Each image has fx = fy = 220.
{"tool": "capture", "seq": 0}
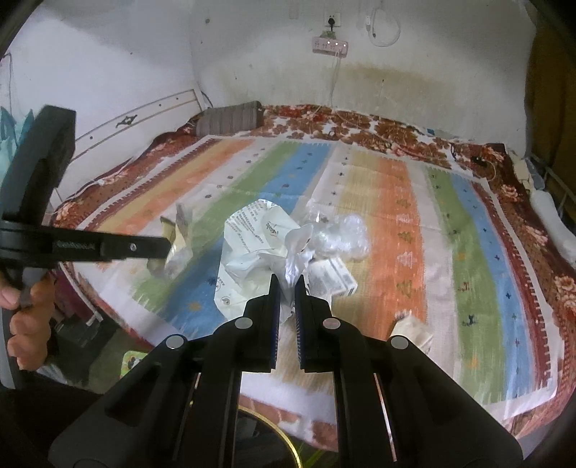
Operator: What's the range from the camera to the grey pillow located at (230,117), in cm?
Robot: Around 108.0 centimetres.
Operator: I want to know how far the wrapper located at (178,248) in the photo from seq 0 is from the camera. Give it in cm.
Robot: Around 16.9 centimetres.
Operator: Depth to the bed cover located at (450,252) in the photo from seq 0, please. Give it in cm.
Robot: Around 39.1 centimetres.
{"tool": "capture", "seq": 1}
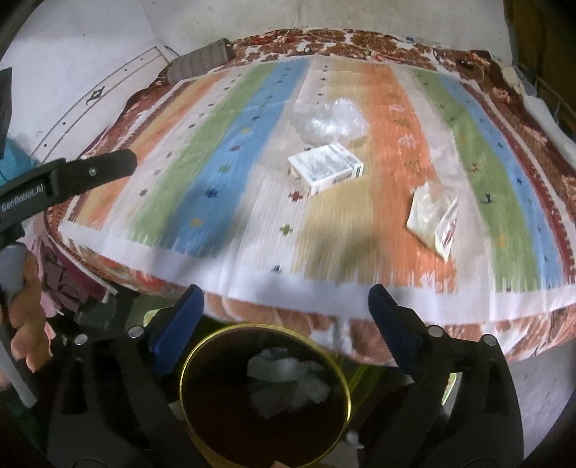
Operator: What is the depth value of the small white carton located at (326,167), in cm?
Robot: Around 31.0 centimetres.
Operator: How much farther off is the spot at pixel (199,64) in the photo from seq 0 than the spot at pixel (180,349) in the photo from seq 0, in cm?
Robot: Around 108.4 centimetres.
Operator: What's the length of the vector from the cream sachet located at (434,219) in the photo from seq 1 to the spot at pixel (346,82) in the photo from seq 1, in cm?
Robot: Around 50.1 centimetres.
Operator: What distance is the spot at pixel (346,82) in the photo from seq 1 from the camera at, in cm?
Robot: Around 51.3 centimetres.
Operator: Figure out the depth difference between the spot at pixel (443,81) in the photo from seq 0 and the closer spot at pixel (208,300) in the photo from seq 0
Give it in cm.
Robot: Around 35.0 centimetres.
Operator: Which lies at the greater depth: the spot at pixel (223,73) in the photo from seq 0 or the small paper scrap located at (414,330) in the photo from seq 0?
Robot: The spot at pixel (223,73) in the photo from seq 0.
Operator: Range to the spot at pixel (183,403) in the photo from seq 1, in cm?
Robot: Around 22.2 centimetres.
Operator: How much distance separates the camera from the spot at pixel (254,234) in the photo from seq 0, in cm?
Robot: Around 16.5 centimetres.
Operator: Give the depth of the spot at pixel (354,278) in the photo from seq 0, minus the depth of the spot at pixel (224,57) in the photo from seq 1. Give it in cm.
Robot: -46.2 centimetres.
